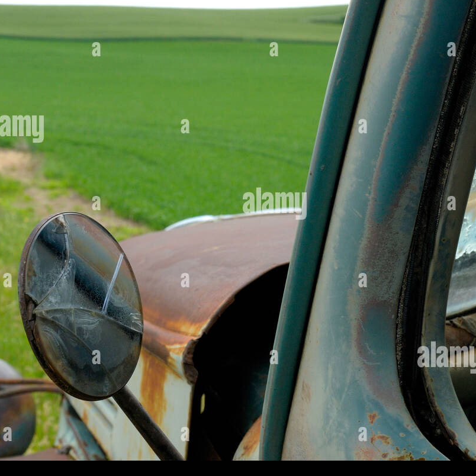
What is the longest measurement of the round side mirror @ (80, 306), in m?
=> about 0.141 m
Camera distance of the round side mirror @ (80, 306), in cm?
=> about 81.3 cm
